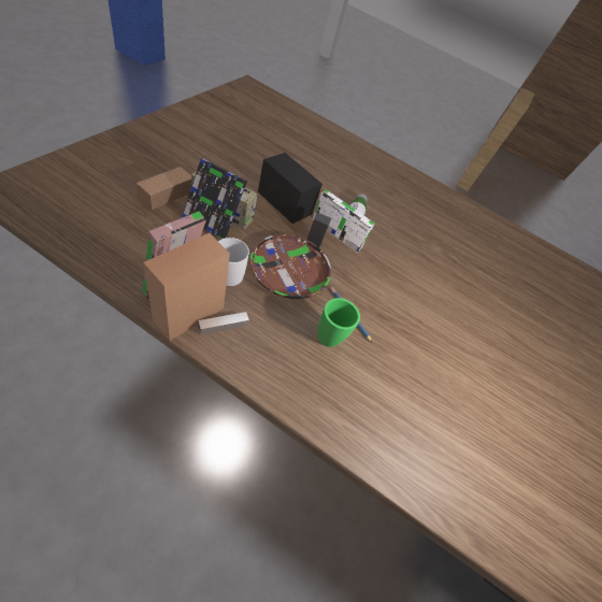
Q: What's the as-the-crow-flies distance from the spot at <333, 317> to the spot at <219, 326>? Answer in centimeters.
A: 21 cm.
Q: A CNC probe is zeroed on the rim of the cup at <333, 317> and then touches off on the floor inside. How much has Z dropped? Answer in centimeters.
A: 8 cm.
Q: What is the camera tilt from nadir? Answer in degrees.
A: 38 degrees.
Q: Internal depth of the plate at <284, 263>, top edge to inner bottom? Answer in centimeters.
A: 2 cm.
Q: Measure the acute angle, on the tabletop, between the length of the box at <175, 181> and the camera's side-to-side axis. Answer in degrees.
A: 49 degrees.
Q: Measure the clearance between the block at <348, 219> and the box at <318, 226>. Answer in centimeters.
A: 5 cm.
